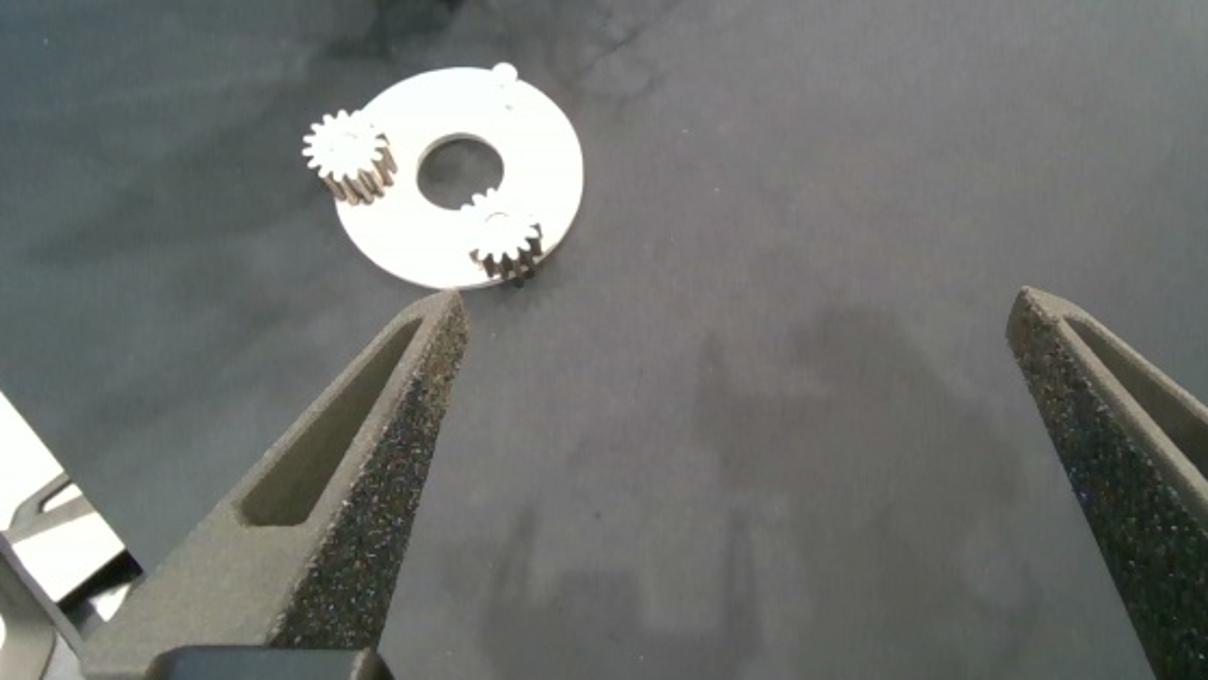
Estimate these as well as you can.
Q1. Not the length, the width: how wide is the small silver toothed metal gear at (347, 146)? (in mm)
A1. 48 mm

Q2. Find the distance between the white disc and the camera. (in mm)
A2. 404 mm

